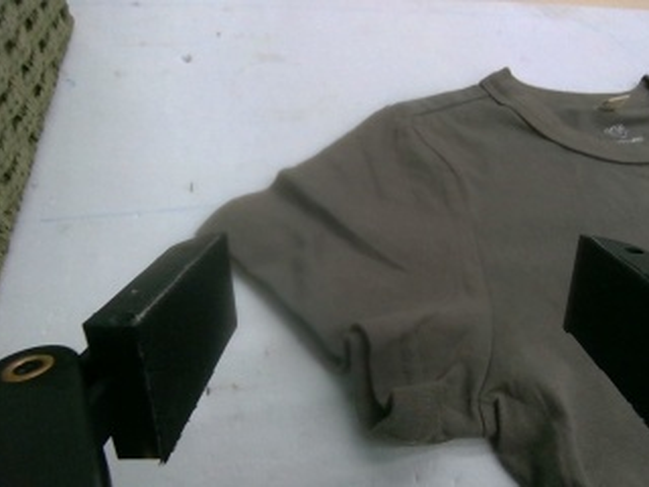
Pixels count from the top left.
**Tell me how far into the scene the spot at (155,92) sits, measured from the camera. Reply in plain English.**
The spot at (155,92) lies at roughly 22.7 cm from the camera.

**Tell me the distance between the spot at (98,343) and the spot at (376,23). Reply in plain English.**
A string stretched from the spot at (98,343) to the spot at (376,23) would measure 29.5 cm.

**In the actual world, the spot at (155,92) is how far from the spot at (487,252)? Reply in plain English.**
The Euclidean distance from the spot at (155,92) to the spot at (487,252) measures 17.9 cm.

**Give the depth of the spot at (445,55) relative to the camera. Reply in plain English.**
The distance between the lens and the spot at (445,55) is 28.2 cm.

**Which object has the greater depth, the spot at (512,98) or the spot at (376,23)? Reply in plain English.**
Of the spot at (512,98) and the spot at (376,23), the one with the larger depth is the spot at (376,23).

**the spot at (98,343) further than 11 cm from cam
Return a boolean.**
false

